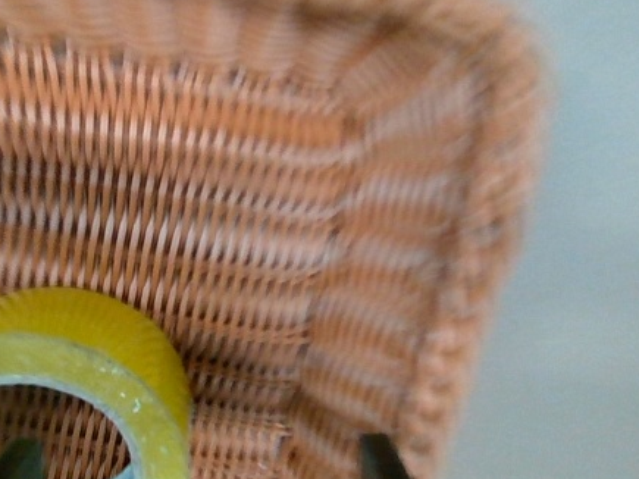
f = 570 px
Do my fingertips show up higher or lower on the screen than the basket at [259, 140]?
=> lower
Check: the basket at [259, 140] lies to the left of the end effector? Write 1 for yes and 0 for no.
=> 0
